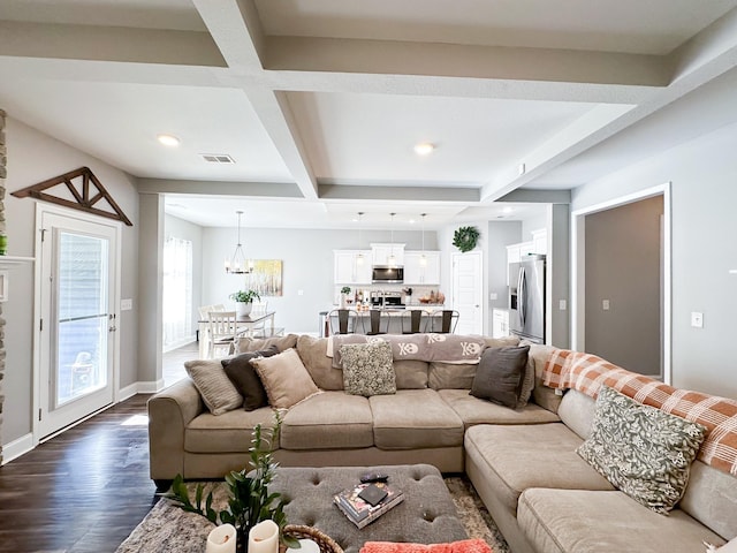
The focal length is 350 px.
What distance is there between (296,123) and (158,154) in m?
1.78

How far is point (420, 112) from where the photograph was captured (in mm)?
2641

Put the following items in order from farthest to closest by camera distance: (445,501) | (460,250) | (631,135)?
1. (460,250)
2. (631,135)
3. (445,501)

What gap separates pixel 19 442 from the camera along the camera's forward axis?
2848 millimetres

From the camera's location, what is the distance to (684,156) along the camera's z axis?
3.09m

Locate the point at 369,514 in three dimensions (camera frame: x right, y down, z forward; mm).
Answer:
(2, 1003, 1474)

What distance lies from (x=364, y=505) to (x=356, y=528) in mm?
101

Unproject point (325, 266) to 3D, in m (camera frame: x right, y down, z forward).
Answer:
(-1.06, -0.24, 8.58)

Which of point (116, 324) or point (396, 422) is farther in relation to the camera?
point (116, 324)

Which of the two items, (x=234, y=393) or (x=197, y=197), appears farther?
(x=197, y=197)

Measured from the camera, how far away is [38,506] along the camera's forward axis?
2217 millimetres

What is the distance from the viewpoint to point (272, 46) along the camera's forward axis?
1850 millimetres

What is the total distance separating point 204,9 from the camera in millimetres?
1396

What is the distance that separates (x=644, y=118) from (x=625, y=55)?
2.88ft

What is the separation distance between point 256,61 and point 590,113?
2.40 metres

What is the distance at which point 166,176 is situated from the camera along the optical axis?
440 cm

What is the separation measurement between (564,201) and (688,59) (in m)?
3.04

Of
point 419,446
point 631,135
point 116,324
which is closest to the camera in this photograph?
point 419,446

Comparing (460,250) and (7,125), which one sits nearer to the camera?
(7,125)

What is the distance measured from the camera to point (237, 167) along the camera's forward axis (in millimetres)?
3996

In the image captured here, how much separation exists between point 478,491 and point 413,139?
2.78 m

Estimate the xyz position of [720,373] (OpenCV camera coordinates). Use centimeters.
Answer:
(282, 78, 280)

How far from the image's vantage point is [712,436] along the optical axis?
4.94 feet
